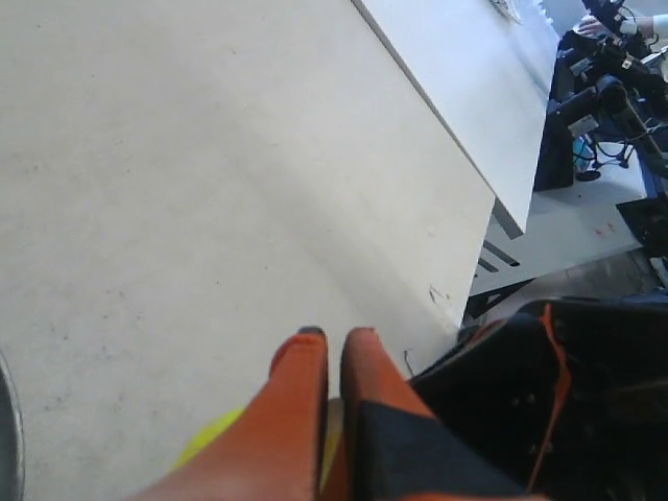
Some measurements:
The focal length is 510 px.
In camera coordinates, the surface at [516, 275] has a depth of 1.50 metres.
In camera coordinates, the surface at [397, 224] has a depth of 0.55 metres.
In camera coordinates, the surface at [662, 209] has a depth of 1.32 metres.
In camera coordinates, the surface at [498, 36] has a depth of 1.14 metres.
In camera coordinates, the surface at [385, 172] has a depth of 0.58 metres.
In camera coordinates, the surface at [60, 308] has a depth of 0.28 metres.
